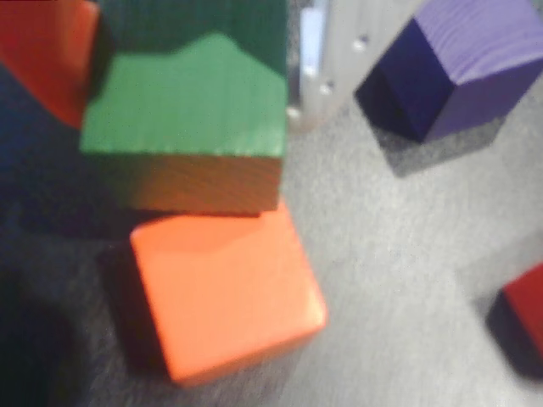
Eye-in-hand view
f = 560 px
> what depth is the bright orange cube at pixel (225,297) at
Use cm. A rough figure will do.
7 cm
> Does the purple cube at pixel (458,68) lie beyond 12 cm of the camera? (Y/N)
N
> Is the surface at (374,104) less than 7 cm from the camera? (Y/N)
N
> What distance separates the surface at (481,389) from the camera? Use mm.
91 mm
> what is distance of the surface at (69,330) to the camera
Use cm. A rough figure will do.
9 cm
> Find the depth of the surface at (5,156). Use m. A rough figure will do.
0.10 m
